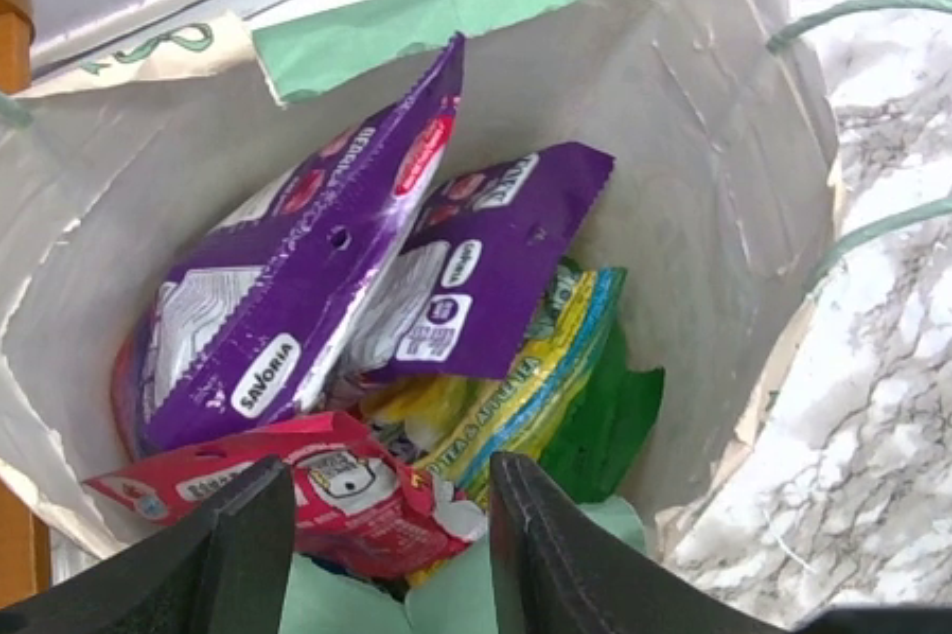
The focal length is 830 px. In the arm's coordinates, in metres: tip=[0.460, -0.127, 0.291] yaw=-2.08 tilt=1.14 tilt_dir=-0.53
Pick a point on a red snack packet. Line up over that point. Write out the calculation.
Red snack packet: at (376, 516)
Going straight down, the gripper lands at: (391, 507)
Offset right in the image ≈ -0.004 m
Offset up in the image ≈ -0.002 m
Image right, in the arm's axes = (cos(yaw), sin(yaw)) = (cos(-2.08), sin(-2.08)) = (-0.487, -0.873)
Image up, in the arm's axes = (-sin(yaw), cos(yaw)) = (0.873, -0.487)
Move = offset right * image right + offset up * image up = -0.004 * (-0.487, -0.873) + (-0.002) * (0.873, -0.487) = (0.000, 0.004) m
Goal = tip + move = (0.460, -0.127) + (0.000, 0.004) = (0.460, -0.123) m
Length of the move = sqrt(0.000^2 + 0.004^2) = 0.004 m
Already lined up (within 0.02 m)? 0.004 < 0.02, so yes
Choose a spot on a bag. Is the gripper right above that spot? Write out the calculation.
Bag: at (613, 47)
Going straight down, the gripper lands at: (391, 507)
Offset right in the image ≈ 0.071 m
Offset up in the image ≈ 0.150 m
Image right, in the arm's axes = (cos(yaw), sin(yaw)) = (cos(-2.08), sin(-2.08)) = (-0.487, -0.873)
Image up, in the arm's axes = (-sin(yaw), cos(yaw)) = (0.873, -0.487)
Move = offset right * image right + offset up * image up = 0.071 * (-0.487, -0.873) + 0.150 * (0.873, -0.487) = (0.096, -0.135) m
Goal = tip + move = (0.460, -0.127) + (0.096, -0.135) = (0.556, -0.262) m
Length of the move = sqrt(0.096^2 + (-0.135)^2) = 0.166 m
Lined up (within 0.02 m)? 0.166 >= 0.02, so no
